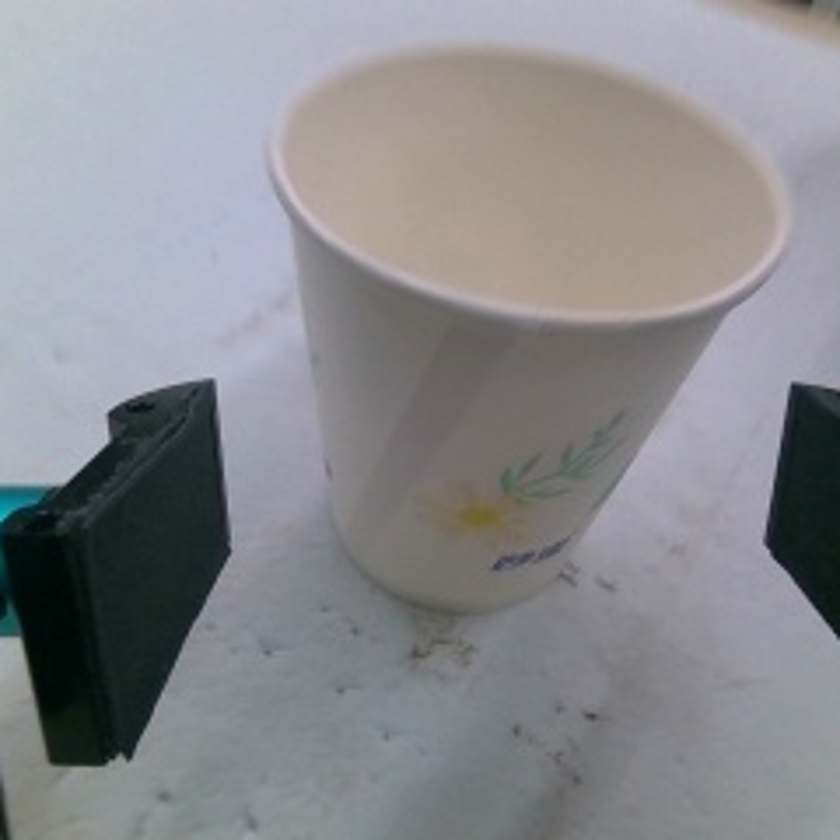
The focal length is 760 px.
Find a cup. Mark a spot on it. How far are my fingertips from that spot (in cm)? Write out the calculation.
Where the fingertips would meet: at (495, 469), depth ≈ 11.4 cm
Cup: at (530, 351), depth ≈ 8.7 cm
Forward = object depth - fingertip depth = 8.7 - 11.4 = -2.7 cm
Right of the fingertips ≈ 0.2 cm
Down from the fingertips ≈ -1.5 cm
Distance = sqrt(forward^2 + right^2 + down^2) = sqrt((-2.7)^2 + 0.2^2 + (-1.5)^2) = 3.1 cm
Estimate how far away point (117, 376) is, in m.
0.18
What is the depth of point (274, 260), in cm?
21.4
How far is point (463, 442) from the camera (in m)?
0.10
